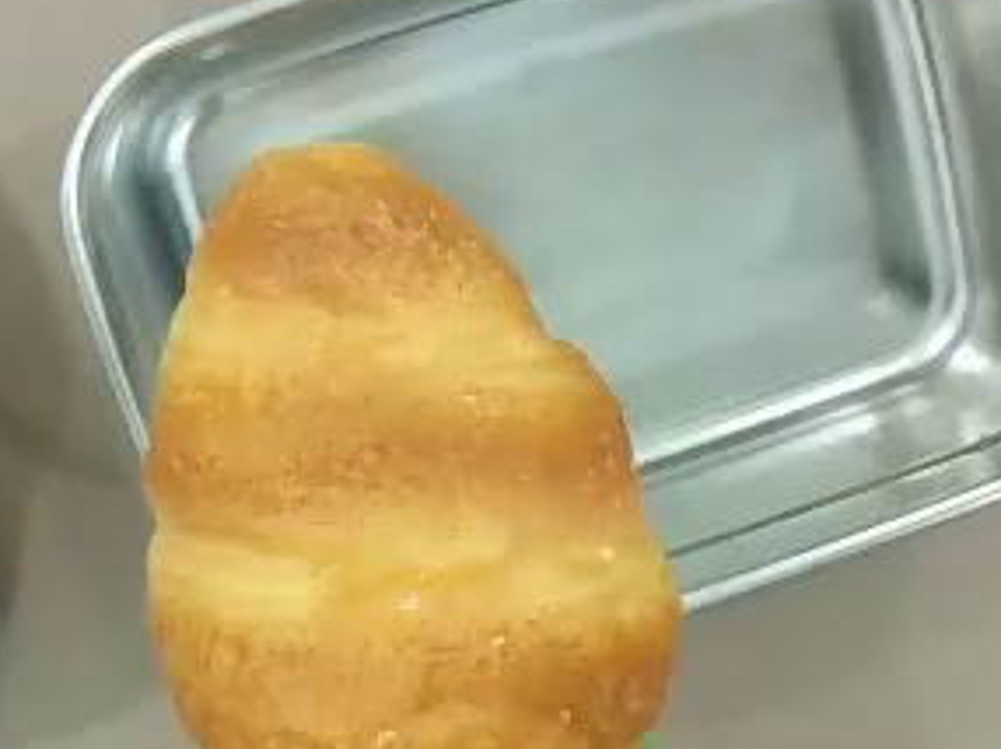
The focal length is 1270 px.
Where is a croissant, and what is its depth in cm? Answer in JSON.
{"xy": [404, 572], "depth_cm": 10.6}
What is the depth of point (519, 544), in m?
0.108
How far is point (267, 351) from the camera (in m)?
0.110
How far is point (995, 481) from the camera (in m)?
0.233
